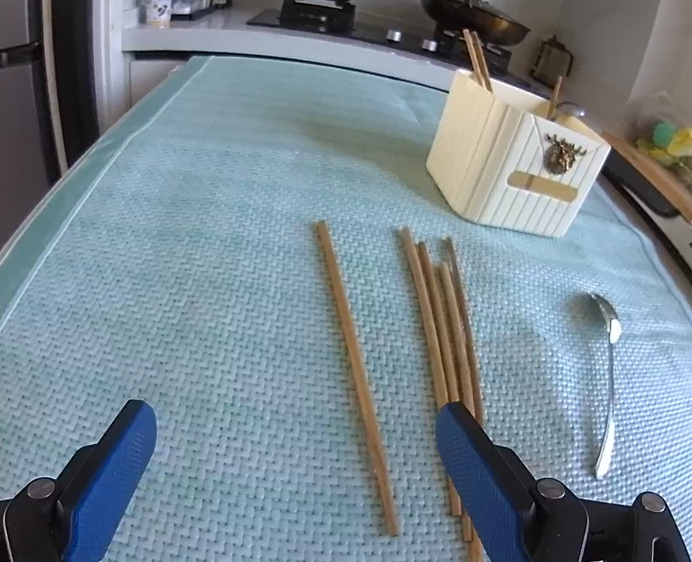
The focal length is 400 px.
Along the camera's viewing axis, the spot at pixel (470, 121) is 0.352 meters out.
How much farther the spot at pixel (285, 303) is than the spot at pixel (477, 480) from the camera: 0.164 meters.
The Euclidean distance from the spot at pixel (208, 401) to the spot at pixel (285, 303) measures 0.083 meters.
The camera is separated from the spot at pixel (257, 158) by 0.381 meters.
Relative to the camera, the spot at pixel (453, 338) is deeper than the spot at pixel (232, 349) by 0.044 meters.
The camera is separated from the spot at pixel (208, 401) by 0.188 meters.
